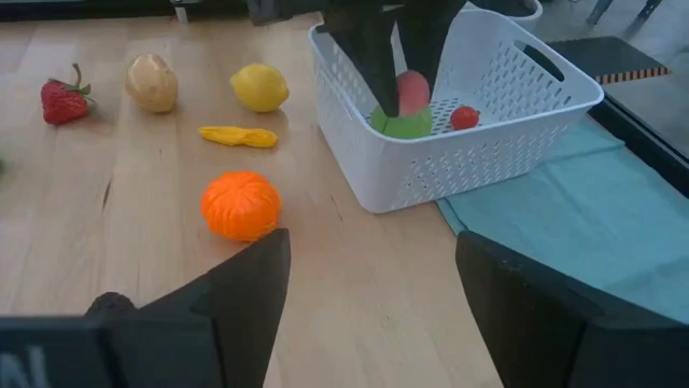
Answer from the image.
How much distance separates the camera from the strawberry?
29.0 cm.
Estimate the lemon's real width, not how big it looks in the image.
4.7 cm.
